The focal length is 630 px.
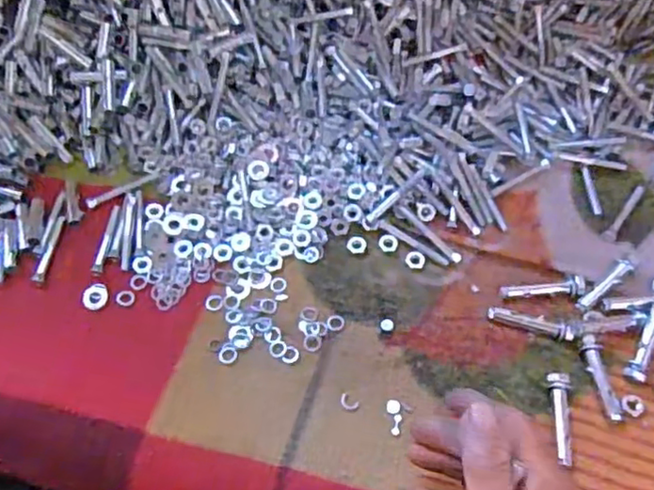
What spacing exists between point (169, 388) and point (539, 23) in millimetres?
436

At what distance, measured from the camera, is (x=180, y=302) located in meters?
0.436

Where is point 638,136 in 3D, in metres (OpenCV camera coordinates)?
(0.246, -0.085, 0.493)

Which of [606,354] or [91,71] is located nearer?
[606,354]

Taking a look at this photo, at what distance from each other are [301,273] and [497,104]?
212mm

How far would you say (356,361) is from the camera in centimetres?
41.3

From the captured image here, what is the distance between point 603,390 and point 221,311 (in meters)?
0.257

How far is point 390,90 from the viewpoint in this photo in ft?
1.659

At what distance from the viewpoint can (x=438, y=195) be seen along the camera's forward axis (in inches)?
18.28

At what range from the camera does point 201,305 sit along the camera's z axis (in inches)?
17.12

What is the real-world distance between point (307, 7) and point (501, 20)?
173 mm

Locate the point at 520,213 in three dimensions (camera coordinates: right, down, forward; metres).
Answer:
(0.146, -0.024, 0.469)

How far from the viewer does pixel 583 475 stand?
0.376m

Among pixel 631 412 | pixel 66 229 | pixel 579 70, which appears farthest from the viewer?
pixel 579 70

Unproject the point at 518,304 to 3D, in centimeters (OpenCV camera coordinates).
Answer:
(13.2, 4.1, 43.1)

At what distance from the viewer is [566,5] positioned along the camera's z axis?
1.842 feet

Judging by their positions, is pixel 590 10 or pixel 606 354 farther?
pixel 590 10

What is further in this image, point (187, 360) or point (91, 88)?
point (91, 88)

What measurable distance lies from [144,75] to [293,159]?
0.141 metres

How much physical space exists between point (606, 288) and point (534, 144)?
131mm

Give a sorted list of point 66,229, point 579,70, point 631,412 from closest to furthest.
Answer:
1. point 631,412
2. point 66,229
3. point 579,70

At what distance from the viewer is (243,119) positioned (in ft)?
1.615

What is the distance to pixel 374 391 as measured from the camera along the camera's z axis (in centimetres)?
40.4
